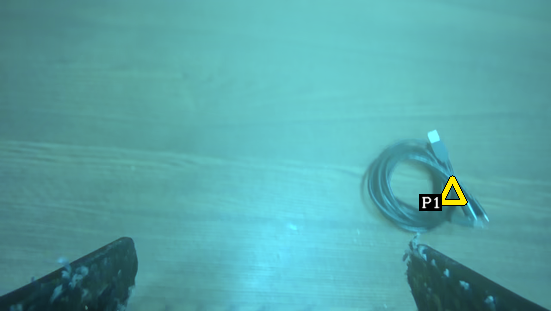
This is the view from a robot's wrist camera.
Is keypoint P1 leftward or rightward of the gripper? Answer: right
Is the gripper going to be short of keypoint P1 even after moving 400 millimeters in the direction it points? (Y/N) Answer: N
